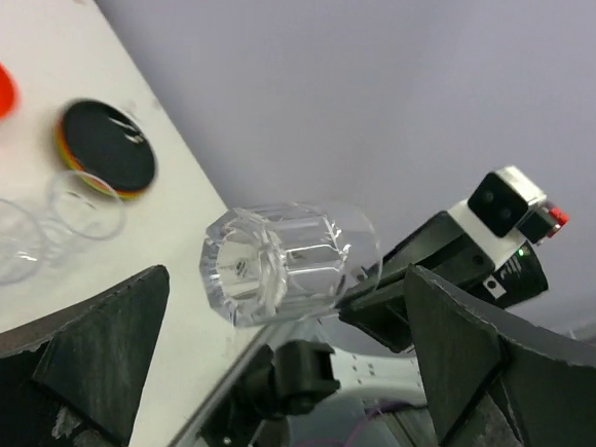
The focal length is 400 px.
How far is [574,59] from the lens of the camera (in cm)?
57.0

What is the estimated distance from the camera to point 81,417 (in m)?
0.093

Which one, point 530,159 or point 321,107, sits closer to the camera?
point 530,159

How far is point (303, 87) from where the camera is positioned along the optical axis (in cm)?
72.4

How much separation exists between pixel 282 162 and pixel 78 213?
1.245 feet

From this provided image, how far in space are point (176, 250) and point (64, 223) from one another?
171 millimetres

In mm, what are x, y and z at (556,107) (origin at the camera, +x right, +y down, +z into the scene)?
(392, -176, 597)

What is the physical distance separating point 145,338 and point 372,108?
2.095 ft

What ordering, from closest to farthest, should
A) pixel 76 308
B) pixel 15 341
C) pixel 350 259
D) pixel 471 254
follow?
pixel 15 341
pixel 76 308
pixel 350 259
pixel 471 254

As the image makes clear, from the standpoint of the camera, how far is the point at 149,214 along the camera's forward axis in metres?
0.612

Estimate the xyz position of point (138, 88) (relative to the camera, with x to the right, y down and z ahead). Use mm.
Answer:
(-293, -246, 738)

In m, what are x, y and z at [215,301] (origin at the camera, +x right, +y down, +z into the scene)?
(-0.045, 0.043, 0.218)

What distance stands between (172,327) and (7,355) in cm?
50.0

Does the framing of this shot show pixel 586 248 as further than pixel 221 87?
No

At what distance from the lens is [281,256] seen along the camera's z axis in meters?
0.218

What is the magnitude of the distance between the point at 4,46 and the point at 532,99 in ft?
2.487

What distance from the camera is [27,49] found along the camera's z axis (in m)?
0.571

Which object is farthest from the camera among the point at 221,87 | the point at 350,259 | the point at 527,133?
the point at 221,87

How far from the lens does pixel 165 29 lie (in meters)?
0.776

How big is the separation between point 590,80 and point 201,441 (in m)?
0.729

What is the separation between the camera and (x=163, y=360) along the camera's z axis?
1.674ft

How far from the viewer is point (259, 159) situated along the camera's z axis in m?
0.792

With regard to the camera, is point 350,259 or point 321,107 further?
point 321,107
